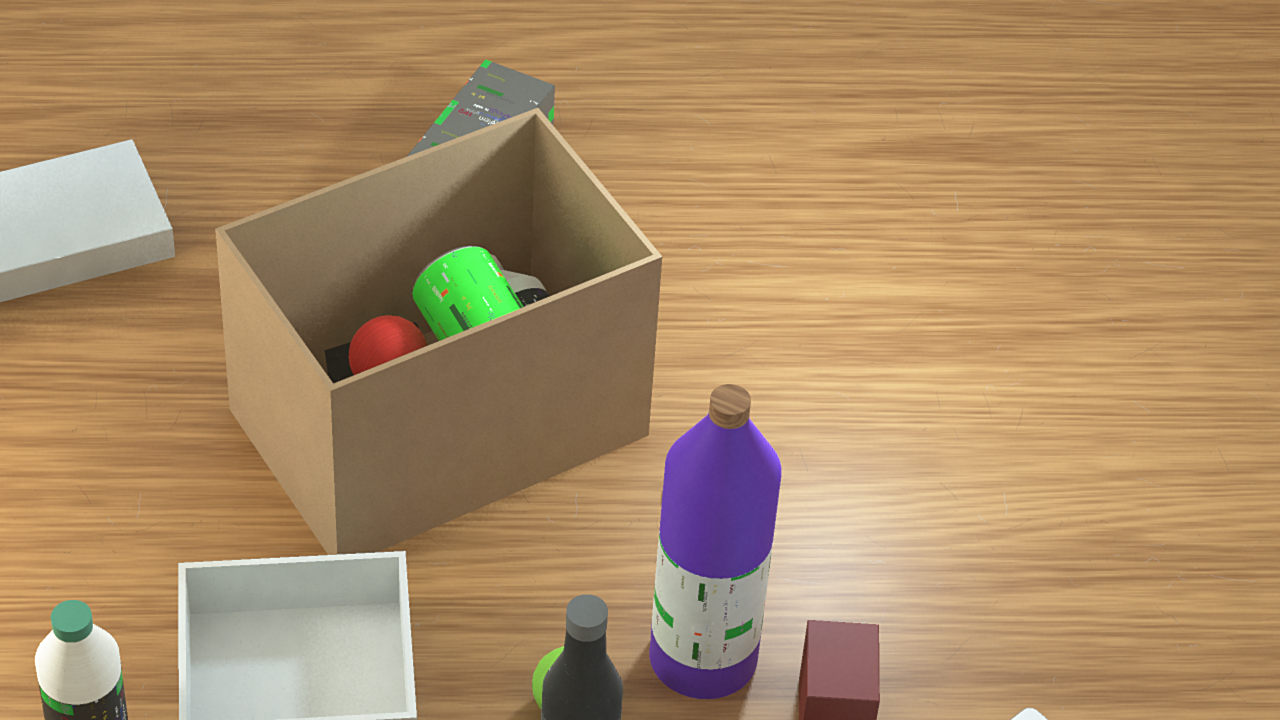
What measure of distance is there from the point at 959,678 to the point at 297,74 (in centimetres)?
90.6

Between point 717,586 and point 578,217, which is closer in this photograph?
point 717,586

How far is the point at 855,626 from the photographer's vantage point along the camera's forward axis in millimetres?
2368

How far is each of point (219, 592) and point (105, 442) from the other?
0.706 feet

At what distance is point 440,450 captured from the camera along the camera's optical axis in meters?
2.445

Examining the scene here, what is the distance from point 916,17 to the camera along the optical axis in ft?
9.773

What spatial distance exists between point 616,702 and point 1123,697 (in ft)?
1.488

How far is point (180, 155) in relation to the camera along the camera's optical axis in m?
2.798

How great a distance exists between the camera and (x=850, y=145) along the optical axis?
9.351ft

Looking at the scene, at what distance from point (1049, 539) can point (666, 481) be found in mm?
430

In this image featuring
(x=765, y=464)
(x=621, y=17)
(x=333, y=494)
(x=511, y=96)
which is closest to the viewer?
(x=765, y=464)

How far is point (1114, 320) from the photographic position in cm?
271.2

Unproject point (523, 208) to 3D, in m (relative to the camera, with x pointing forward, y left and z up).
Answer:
(2.613, 0.101, 0.131)

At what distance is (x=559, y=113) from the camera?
2861mm

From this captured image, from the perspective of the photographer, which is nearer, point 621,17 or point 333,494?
point 333,494

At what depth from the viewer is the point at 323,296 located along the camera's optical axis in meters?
2.548

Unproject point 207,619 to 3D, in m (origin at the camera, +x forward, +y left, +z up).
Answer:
(2.434, 0.349, -0.209)
